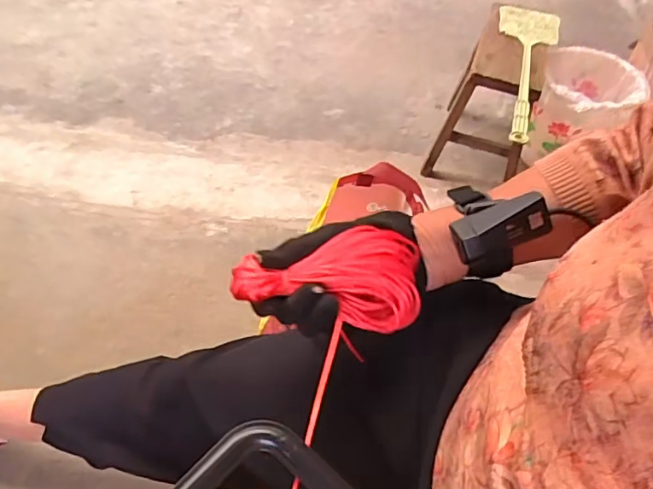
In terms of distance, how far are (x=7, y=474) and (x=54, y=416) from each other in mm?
228

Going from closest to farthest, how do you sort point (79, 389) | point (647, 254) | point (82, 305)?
point (647, 254)
point (79, 389)
point (82, 305)

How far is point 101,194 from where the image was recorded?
3.793 ft

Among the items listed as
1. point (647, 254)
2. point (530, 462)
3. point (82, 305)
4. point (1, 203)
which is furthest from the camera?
point (1, 203)

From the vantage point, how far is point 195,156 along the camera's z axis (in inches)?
49.94

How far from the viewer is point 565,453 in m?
0.225

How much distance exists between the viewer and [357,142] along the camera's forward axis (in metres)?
1.336

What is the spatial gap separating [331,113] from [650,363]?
49.17 inches

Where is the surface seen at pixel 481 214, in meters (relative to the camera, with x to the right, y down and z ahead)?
(0.116, -0.022, 0.393)

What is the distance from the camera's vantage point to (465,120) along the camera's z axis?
4.405 feet

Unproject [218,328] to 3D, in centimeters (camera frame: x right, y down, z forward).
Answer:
(-20.3, 15.7, 97.0)

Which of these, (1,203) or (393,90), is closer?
(1,203)

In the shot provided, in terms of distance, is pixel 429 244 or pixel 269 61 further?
pixel 269 61

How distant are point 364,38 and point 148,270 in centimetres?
97.0

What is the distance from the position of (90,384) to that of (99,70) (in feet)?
3.681

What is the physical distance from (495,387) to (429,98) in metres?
1.234

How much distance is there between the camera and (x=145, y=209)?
1124 mm

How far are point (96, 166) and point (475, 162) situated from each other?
0.899m

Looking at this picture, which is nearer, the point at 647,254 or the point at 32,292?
the point at 647,254

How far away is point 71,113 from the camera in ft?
4.527

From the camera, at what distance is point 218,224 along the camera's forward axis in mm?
1117

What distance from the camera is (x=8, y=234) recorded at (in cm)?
107.5

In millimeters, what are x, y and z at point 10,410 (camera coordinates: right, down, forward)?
(-426, 224, 692)
